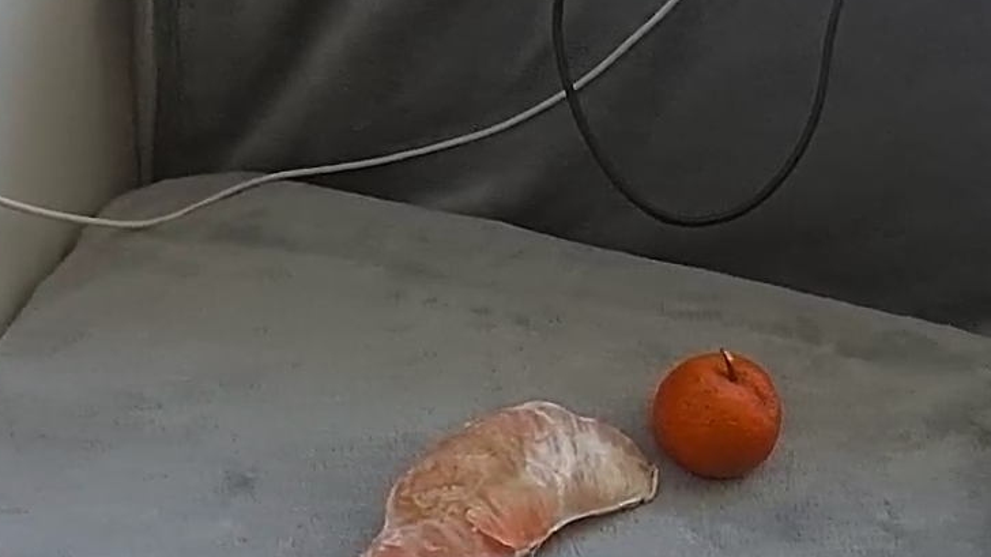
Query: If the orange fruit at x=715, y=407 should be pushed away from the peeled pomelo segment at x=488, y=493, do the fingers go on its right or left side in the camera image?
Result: Left
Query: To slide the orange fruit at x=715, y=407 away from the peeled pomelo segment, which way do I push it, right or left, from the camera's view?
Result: Right
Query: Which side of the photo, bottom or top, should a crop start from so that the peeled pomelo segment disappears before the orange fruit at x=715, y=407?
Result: Bottom
